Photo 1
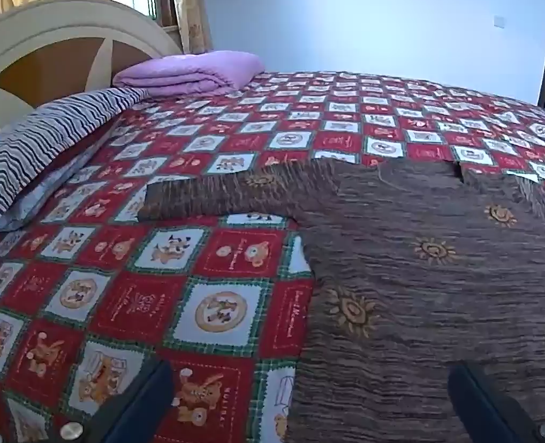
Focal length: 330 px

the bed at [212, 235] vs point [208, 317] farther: the bed at [212, 235]
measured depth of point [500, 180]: 0.485 m
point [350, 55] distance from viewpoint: 1.948 m
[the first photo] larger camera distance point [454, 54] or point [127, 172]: point [454, 54]
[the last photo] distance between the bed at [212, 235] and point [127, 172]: 0.339 m
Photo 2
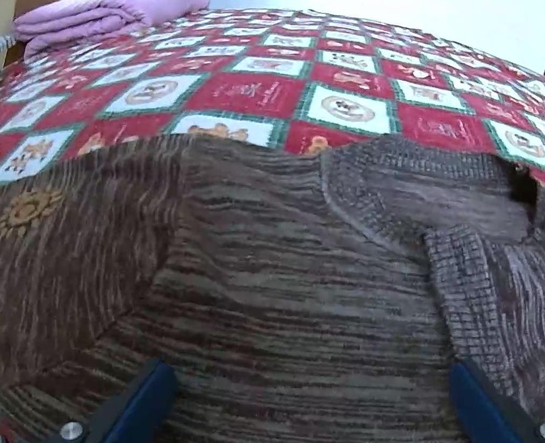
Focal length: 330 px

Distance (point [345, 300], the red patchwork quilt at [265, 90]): 0.237 m
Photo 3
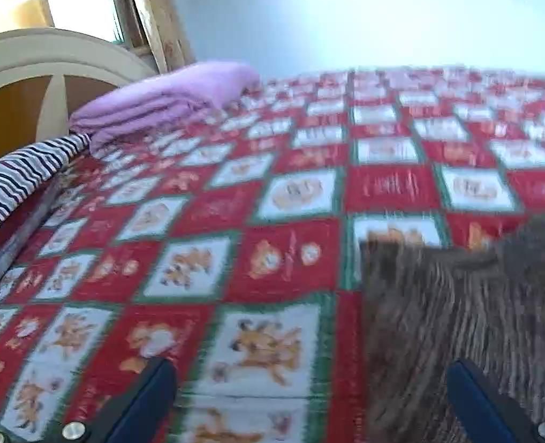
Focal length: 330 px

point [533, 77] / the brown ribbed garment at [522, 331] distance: 1.155 m
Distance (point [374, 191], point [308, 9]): 1.669 m
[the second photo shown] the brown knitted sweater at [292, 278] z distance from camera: 0.139 m
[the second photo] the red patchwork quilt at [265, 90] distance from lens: 0.302 m
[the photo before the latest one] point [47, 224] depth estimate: 0.162 m
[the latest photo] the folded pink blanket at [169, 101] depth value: 0.812 m
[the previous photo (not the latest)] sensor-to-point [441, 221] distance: 0.177 m
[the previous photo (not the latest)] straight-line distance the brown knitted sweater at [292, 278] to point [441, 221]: 0.102 m
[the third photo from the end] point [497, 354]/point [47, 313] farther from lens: point [47, 313]
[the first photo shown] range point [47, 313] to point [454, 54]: 2.465 m
